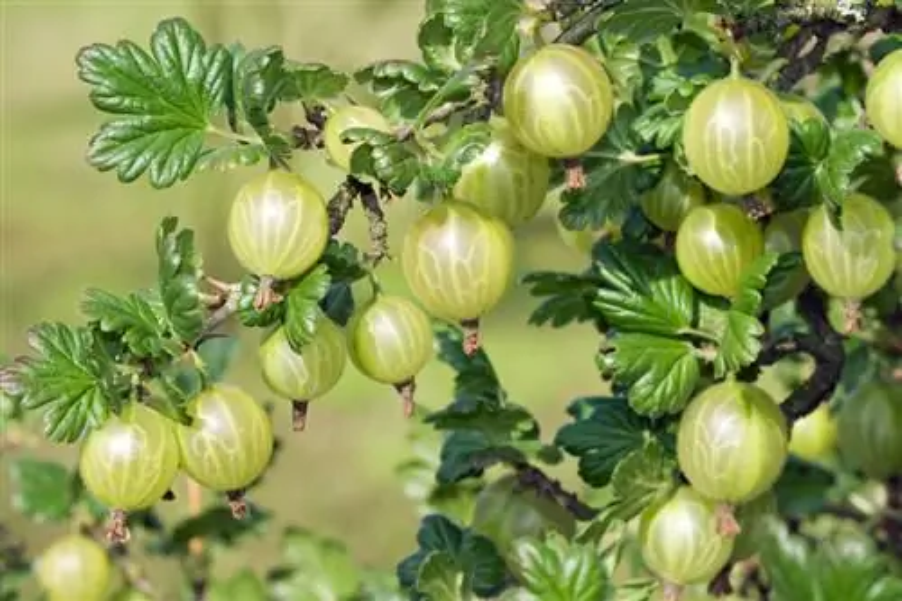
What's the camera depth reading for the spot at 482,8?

~37.4 centimeters.

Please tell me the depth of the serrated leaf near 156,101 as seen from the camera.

~38.9 centimeters.

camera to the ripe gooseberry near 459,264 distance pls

~37.7 centimeters.

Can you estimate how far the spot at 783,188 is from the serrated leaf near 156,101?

~10.5 centimeters.

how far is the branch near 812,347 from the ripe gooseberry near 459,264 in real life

~9.4 centimeters.

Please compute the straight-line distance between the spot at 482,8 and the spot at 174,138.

~5.5 centimeters.

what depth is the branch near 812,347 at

~44.2 centimeters.

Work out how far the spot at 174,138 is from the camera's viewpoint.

~38.7 centimeters.

